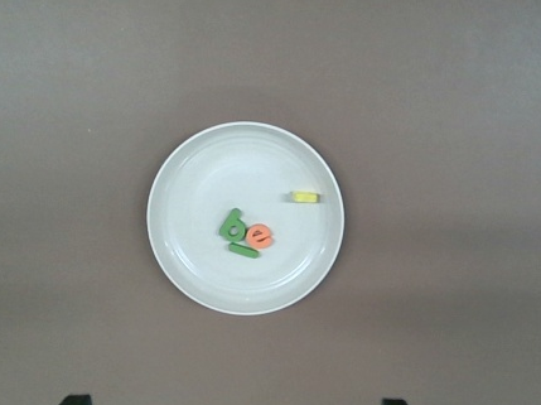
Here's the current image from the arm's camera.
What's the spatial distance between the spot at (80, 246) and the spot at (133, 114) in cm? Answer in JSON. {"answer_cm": 15.2}
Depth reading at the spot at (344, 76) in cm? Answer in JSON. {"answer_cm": 49.1}
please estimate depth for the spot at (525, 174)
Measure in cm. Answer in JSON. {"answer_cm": 50.5}
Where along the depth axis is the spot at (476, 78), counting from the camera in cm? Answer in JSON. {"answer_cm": 49.1}
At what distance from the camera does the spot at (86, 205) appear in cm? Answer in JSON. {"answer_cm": 51.2}
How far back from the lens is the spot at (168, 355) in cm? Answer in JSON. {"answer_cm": 53.8}
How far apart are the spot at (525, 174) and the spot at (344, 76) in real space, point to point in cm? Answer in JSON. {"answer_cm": 21.4}
